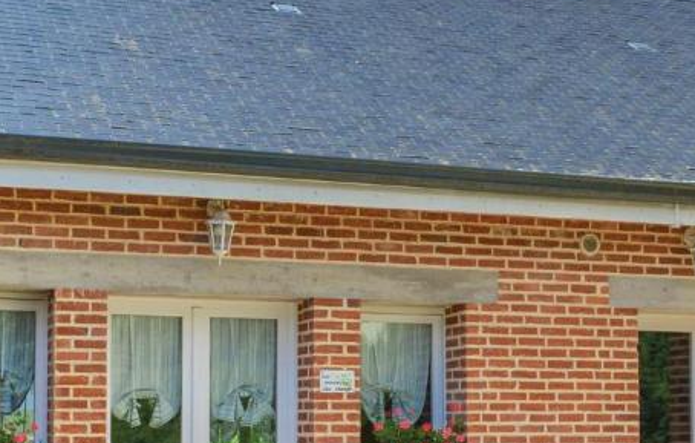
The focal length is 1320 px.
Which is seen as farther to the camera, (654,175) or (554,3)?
(554,3)

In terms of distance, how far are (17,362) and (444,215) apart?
117 inches

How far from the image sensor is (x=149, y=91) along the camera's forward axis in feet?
29.1

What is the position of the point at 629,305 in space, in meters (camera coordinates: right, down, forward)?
(2.01, 0.60, 9.37)

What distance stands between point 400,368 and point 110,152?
8.97ft

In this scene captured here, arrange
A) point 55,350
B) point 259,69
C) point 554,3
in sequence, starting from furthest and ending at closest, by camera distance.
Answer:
point 554,3 → point 259,69 → point 55,350

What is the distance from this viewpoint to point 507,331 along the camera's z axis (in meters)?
9.04

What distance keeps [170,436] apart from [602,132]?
3.90 m

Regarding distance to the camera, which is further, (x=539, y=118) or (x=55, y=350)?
(x=539, y=118)

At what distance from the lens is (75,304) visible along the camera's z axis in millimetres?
8048

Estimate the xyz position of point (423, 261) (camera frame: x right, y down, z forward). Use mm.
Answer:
(512, 270, 8900)

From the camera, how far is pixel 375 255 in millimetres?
8800

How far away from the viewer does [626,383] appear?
30.6 ft

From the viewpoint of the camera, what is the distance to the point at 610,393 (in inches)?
365

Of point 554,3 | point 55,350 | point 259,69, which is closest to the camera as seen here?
point 55,350

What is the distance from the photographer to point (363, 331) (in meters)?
9.17

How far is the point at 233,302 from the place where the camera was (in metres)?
8.87

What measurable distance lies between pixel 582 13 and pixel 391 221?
5285 millimetres

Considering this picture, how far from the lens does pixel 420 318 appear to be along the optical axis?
30.4 feet

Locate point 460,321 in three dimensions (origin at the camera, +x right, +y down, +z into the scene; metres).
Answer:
(0.77, 0.68, 9.02)

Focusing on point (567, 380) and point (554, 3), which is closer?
point (567, 380)

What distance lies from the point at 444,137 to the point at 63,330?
2901mm

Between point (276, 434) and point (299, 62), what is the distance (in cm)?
293
